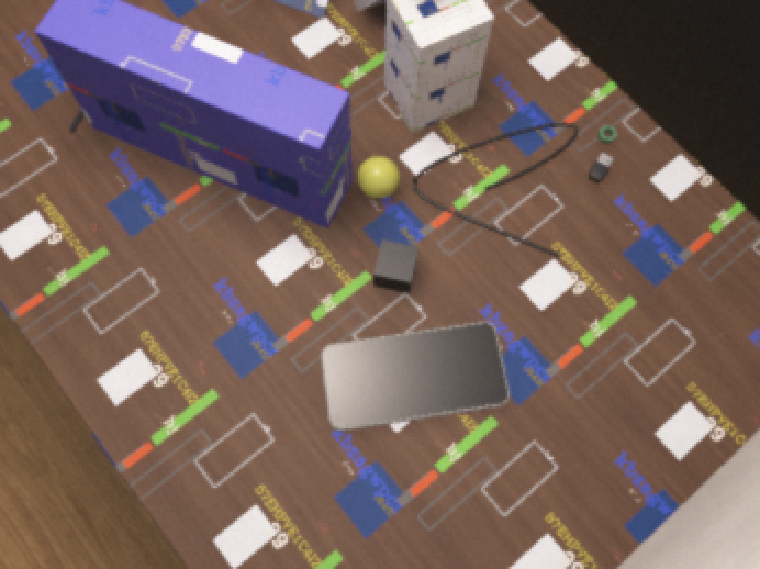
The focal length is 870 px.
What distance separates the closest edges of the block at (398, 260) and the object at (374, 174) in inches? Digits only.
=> 2
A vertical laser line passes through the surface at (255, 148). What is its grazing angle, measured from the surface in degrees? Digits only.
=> 0
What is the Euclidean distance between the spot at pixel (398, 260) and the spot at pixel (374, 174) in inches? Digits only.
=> 3
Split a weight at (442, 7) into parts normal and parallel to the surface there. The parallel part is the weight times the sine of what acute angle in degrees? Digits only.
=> 0
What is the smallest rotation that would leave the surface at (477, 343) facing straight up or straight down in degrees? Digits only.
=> 0
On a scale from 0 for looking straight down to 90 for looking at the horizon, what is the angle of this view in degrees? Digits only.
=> 18
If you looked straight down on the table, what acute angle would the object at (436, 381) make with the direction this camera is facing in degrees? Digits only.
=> 79
